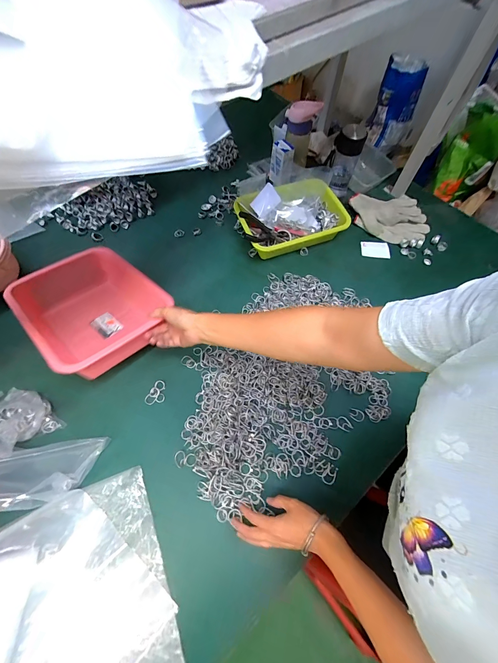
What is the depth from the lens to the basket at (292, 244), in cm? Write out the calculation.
Edge pixels: (243, 231), (341, 202)
True size across the line of sight ≈ 27.3 cm
Size in the image = √((341 - 243)² + (231 - 202)²) = 102 px
Focal length ≈ 290 px
Distance from the camera = focal length · true size / size in the image = 290 · 27.3 / 102 = 77.6 cm
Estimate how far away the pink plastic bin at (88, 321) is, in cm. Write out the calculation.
Edge pixels: (47, 366), (163, 289)
True size across the line of sight ≈ 28.4 cm
Size in the image = √((163 - 47)² + (366 - 289)²) = 139 px
Distance from the camera = focal length · true size / size in the image = 290 · 28.4 / 139 = 59.3 cm
